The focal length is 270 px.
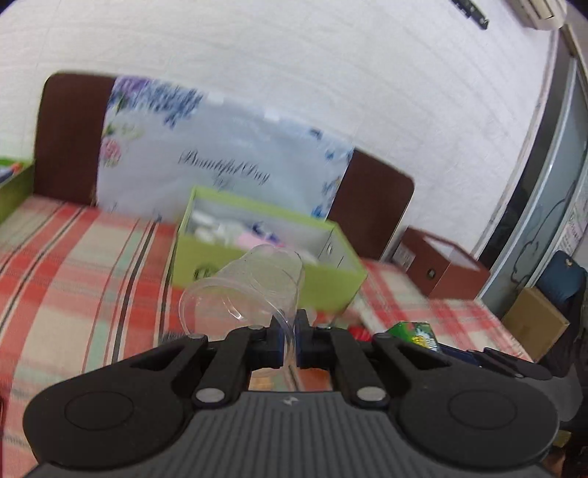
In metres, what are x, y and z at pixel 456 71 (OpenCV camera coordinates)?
(0.426, -0.454, 0.491)

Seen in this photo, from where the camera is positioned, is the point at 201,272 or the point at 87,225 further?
the point at 87,225

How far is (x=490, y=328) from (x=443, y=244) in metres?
0.313

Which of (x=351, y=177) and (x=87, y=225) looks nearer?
(x=87, y=225)

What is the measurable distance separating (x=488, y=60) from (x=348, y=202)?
63.3cm

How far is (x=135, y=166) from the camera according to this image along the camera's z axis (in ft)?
1.368

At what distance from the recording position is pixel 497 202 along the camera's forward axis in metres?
0.795

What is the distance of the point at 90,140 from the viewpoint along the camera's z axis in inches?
14.31

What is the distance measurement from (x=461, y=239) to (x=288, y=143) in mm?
715

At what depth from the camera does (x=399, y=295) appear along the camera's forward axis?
0.569 metres

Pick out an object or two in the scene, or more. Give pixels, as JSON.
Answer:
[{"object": "clear plastic cup", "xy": [244, 287]}]

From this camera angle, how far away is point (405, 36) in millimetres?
425

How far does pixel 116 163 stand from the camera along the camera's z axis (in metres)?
0.402

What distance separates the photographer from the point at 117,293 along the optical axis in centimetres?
29.6

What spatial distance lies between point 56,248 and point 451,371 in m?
0.461

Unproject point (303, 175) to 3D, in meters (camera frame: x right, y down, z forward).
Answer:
(0.026, -0.144, 0.528)

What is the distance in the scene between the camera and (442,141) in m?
0.596

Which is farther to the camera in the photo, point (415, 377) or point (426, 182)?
point (426, 182)
